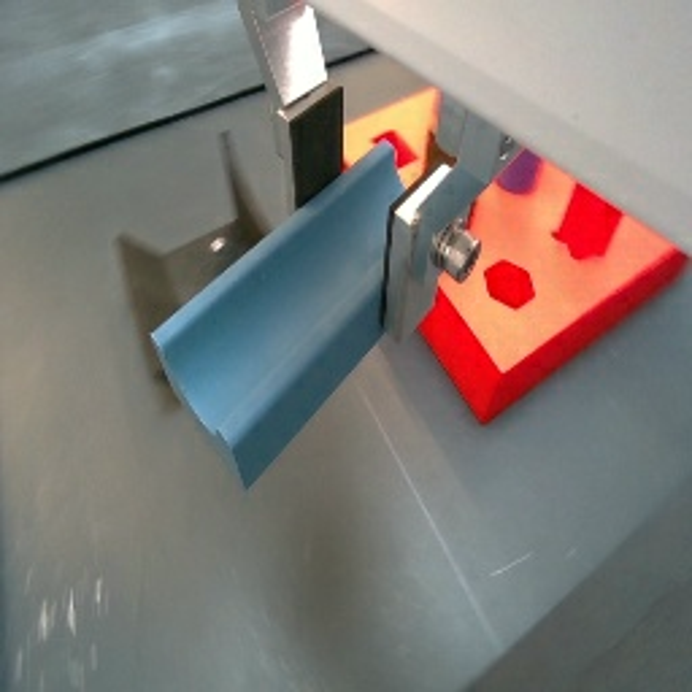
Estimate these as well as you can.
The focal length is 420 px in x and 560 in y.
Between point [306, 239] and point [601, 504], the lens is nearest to point [306, 239].
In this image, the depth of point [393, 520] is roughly 26.7 cm.
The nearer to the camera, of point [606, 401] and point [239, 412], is point [239, 412].
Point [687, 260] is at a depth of 35.2 cm.
